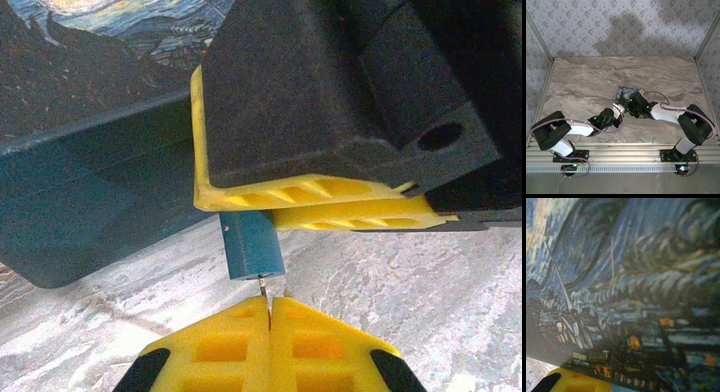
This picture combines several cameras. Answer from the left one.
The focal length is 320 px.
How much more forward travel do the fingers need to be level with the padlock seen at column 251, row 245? 0.4 in
